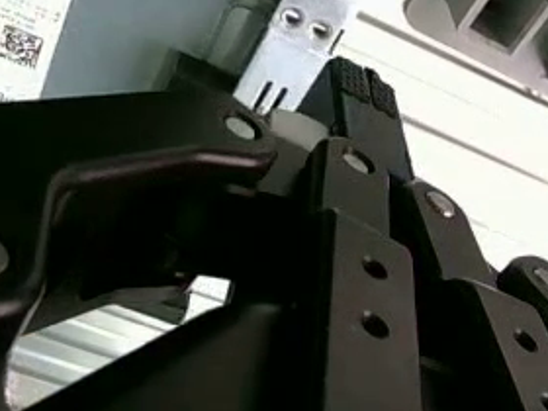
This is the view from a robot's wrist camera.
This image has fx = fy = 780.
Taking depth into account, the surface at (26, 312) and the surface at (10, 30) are 140 mm apart.
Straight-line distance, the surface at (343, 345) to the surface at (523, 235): 381 mm.
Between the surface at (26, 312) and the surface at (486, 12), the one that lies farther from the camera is the surface at (486, 12).
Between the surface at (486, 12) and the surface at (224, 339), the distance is 277 mm.
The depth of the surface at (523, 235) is 436 mm.
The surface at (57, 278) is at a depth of 95 mm.
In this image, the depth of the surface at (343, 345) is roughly 80 mm.
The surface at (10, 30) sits 194 mm from the camera.
